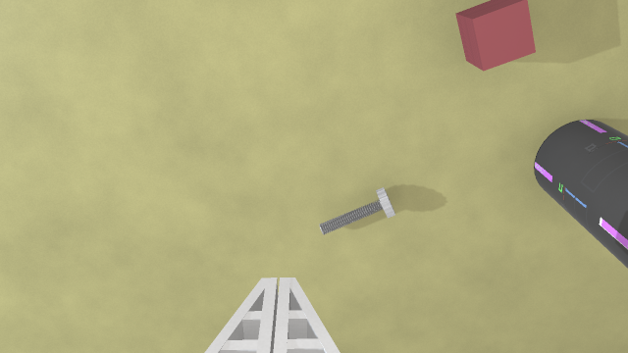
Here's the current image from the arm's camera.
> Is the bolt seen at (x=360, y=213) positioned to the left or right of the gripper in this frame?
right
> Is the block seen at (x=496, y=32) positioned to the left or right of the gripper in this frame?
right
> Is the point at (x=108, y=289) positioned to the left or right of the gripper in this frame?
left
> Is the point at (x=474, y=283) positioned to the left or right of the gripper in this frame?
right
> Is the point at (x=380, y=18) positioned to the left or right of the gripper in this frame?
right
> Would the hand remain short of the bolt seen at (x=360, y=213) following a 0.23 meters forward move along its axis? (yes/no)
no
